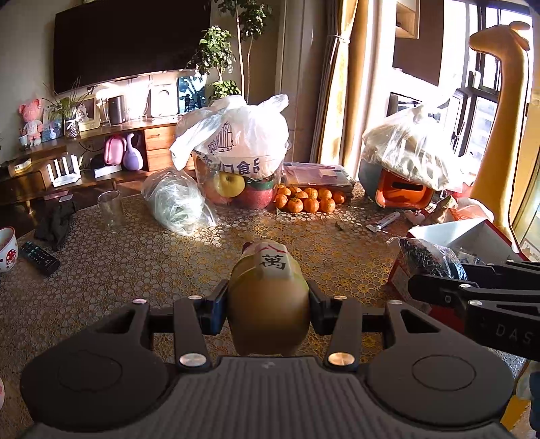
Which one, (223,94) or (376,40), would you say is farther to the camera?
(223,94)

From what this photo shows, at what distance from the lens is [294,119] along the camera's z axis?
1.63 meters

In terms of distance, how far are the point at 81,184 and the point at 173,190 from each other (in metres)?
1.47

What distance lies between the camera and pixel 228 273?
1.349 feet

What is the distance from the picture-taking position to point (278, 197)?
1.902 feet

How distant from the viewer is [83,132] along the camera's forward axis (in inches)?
54.76

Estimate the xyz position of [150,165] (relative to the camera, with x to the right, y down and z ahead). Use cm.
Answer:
(-77.5, -38.8, 152.3)

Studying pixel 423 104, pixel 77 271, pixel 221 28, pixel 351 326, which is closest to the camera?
pixel 351 326

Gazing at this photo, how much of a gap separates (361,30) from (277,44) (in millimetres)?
597

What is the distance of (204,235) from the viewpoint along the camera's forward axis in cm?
49.3

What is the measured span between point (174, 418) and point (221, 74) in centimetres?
182.7

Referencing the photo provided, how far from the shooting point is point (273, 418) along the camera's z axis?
0.132 feet

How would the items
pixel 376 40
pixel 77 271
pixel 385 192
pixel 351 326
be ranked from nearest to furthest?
pixel 351 326 < pixel 77 271 < pixel 385 192 < pixel 376 40

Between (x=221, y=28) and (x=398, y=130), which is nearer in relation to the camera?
(x=398, y=130)

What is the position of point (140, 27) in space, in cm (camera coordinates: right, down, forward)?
(-85.0, -132.6, 114.5)

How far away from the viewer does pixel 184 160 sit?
40.9 centimetres

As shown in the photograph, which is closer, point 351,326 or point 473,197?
point 351,326

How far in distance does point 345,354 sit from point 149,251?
1.479ft

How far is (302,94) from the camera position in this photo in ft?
4.96

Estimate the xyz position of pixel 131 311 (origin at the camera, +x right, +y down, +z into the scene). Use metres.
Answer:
(-0.052, 0.033, 0.083)

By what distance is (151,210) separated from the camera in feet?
1.67

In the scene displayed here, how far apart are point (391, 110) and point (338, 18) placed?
2.439 feet

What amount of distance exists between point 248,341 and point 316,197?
54.2cm
